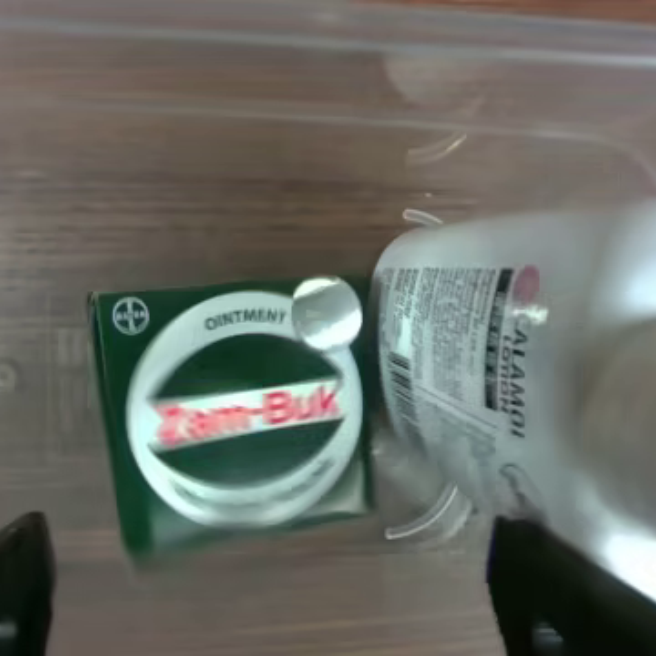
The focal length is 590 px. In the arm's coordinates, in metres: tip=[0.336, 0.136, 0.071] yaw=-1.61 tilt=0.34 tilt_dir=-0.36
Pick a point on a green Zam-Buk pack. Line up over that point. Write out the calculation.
Green Zam-Buk pack: pixel (232, 403)
Where the gripper would land: (263, 441)
Error right in the picture ≈ -0.008 m
Error up in the picture ≈ 0.010 m
Picture right, in the arm's axes = (cos(yaw), sin(yaw)) = (cos(-1.61), sin(-1.61)) = (-0.039, -0.999)
Picture up, in the arm's axes = (-sin(yaw), cos(yaw)) = (0.999, -0.039)
Move = error right × picture right + error up × picture up = -0.008 × (-0.039, -0.999) + 0.010 × (0.999, -0.039) = (0.010, 0.008) m
Goal = tip + move = (0.336, 0.136) + (0.010, 0.008) = (0.346, 0.144) m
Length of the move = √(0.010² + 0.008²) = 0.013 m
Already lined up (within 0.02 m)? 0.013 < 0.02, so yes
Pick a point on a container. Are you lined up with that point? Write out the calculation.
Container: pixel (70, 148)
Where the gripper would land: (263, 441)
Error right in the picture ≈ -0.052 m
Error up in the picture ≈ 0.076 m
Picture right, in the arm's axes = (cos(yaw), sin(yaw)) = (cos(-1.61), sin(-1.61)) = (-0.039, -0.999)
Picture up, in the arm's axes = (-sin(yaw), cos(yaw)) = (0.999, -0.039)
Move = error right × picture right + error up × picture up = -0.052 × (-0.039, -0.999) + 0.076 × (0.999, -0.039) = (0.078, 0.049) m
Goal = tip + move = (0.336, 0.136) + (0.078, 0.049) = (0.414, 0.185) m
Length of the move = √(0.078² + 0.049²) = 0.092 m
Lined up (within 0.02 m)? 0.092 ≥ 0.02, so no
